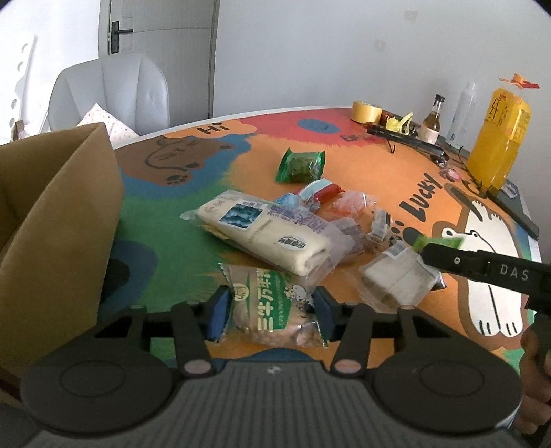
1. So how far away from us is the long cream bread packet seen at column 262, row 234 in this picture? (Unit: millimetres)
182 mm
2. The grey chair seen at column 110, row 93 is further than the open cardboard box seen at column 59, row 221 by how much? (Unit: millimetres)
608 mm
3. does the point at column 330, row 193 exceed 700 mm in distance from the camera
no
4. Which is at a greater distance from the camera, the tape roll seen at column 366, row 112 or the green-and-white biscuit packet seen at column 272, row 307?
the tape roll
5. Order the point at column 450, row 374 and the dark green packet seen at column 301, row 165 by distance to the camera: which is closest?
the point at column 450, row 374
6. How far from the camera would you say the colourful mat seen at column 344, row 152 is? (Unit: millimetres)
410 mm
7. how far between the tape roll seen at column 366, row 112 and the point at column 330, row 193
(Unit: millimetres)
416 mm
8. Where along the depth axis is the point at column 253, row 70, counting from the camera? (Unit: millimetres)
1356 mm
